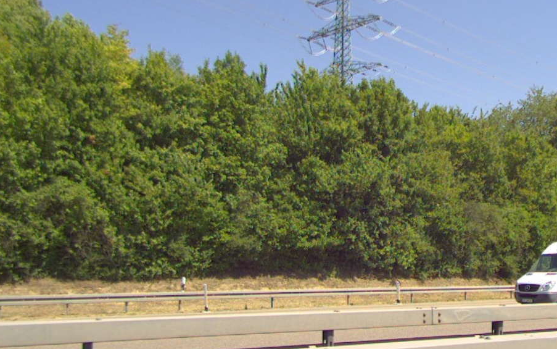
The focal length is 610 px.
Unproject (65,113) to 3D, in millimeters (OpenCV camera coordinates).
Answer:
(-8846, -2366, 27967)

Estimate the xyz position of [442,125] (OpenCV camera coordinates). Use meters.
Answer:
(12.43, -3.59, 45.35)

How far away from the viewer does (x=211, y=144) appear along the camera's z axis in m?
31.8

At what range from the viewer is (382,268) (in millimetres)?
35446

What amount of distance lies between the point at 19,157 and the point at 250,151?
12036 mm

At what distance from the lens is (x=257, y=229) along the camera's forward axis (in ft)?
100

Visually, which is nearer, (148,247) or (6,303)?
(6,303)

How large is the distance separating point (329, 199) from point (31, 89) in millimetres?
14796

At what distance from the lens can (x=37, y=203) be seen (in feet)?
86.8

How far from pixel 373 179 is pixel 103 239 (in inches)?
588

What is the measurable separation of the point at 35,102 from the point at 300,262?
47.0 ft

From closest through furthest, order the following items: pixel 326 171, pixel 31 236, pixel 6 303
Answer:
pixel 6 303 < pixel 31 236 < pixel 326 171

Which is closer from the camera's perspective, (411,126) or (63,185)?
(63,185)

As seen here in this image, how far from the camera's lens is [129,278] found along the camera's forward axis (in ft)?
91.3

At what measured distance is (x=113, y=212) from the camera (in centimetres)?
2810

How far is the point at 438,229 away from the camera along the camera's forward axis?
123 feet

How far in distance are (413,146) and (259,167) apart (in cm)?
1173

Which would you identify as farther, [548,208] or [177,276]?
[548,208]

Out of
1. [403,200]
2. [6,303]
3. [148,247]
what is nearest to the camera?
[6,303]

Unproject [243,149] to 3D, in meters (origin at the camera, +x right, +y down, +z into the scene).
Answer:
(-1.98, -1.37, 37.56)

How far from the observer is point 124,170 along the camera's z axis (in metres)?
29.4

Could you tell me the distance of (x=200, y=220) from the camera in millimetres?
29808

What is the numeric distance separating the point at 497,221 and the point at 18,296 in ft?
97.3
